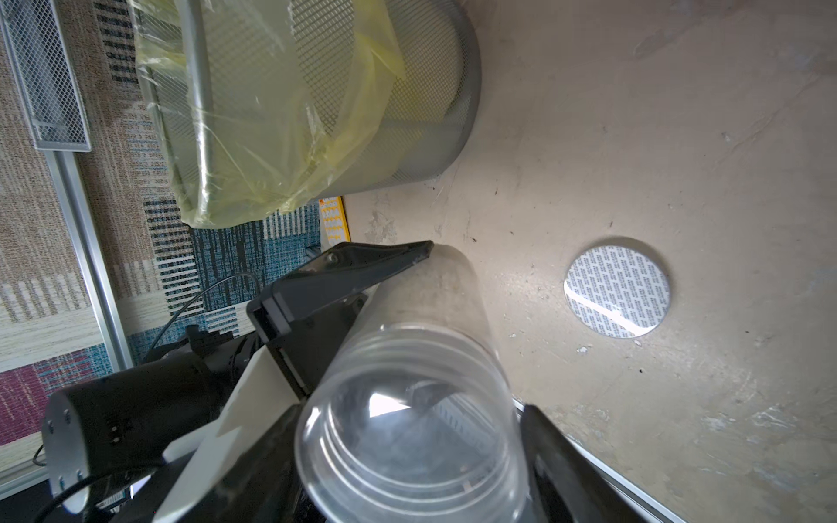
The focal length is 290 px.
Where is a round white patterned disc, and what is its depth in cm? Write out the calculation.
Pixel: (617, 293)
Endpoints: (592, 328), (642, 254)
Span in pixels = √((642 - 592)² + (328 - 254)²) = 89 px
True span ≈ 8.2 cm
Depth = focal length × true span / span in pixels = 290 × 8.2 / 89 = 26.7 cm
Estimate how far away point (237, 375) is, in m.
0.198
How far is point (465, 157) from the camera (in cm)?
37.3
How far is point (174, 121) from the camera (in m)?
0.325
